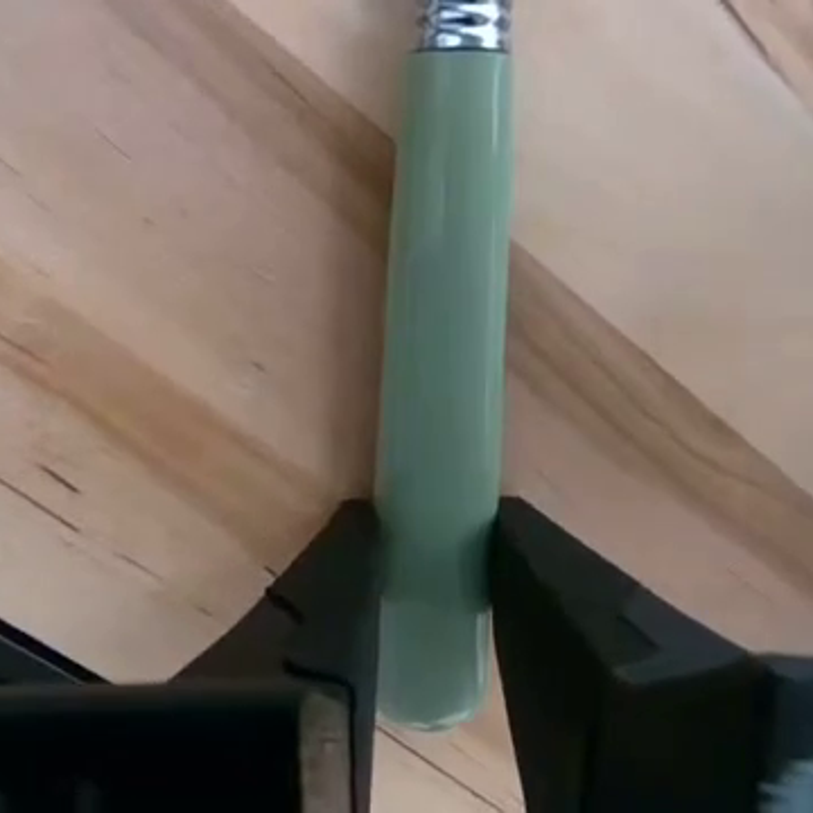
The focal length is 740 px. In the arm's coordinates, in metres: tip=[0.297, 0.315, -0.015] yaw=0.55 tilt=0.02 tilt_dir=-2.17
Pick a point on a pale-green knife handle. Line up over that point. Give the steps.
Pale-green knife handle: pixel (441, 418)
Spot straight below the gripper: (431, 532)
Error right in the image: about -0.001 m
Error up in the image: about 0.024 m
Image right, in the arm's axes = (cos(yaw), sin(yaw)) = (cos(0.55), sin(0.55)) = (0.853, 0.523)
Image up, in the arm's axes = (-sin(yaw), cos(yaw)) = (-0.523, 0.853)
Move = error right * image right + error up * image up = -0.001 * (0.853, 0.523) + 0.024 * (-0.523, 0.853) = (-0.013, 0.020) m
New position = tip + move = (0.297, 0.315) + (-0.013, 0.020) = (0.284, 0.335) m
Length of the move = sqrt((-0.013)^2 + 0.020^2) = 0.024 m
Lined up to begin with (within 0.02 m)? 0.024 >= 0.02, so no
